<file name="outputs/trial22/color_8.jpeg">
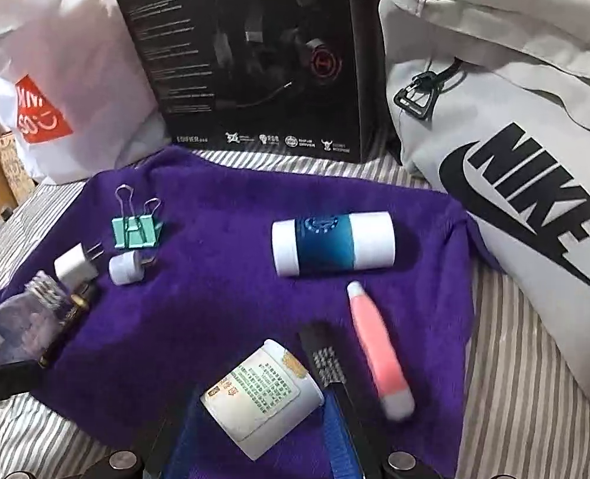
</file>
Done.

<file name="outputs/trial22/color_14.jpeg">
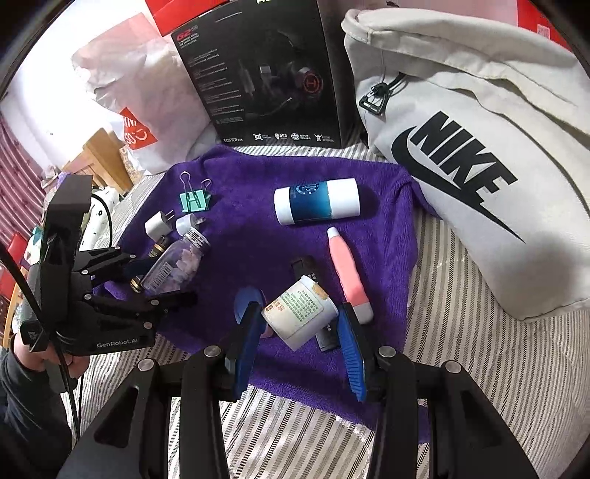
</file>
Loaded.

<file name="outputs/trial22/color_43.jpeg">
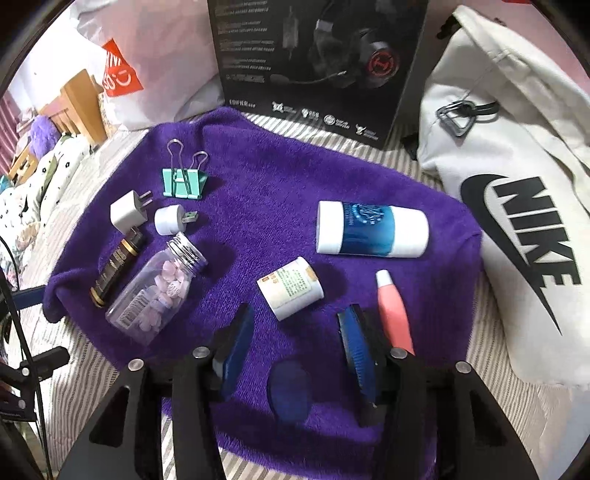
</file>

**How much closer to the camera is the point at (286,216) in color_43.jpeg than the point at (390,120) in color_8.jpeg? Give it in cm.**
14.7

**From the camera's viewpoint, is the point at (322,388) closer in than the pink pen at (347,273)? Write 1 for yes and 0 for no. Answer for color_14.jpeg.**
1

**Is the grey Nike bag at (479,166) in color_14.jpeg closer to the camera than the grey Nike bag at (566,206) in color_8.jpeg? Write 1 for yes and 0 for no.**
1

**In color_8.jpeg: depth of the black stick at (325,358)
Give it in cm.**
18.5

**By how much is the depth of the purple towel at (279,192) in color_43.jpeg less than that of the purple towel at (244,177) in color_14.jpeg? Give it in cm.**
7.8

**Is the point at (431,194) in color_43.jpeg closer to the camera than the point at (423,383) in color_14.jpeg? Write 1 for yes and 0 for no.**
0

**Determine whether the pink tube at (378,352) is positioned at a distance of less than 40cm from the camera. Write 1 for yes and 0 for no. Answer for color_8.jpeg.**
1

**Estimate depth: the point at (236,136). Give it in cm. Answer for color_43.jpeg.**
17.7

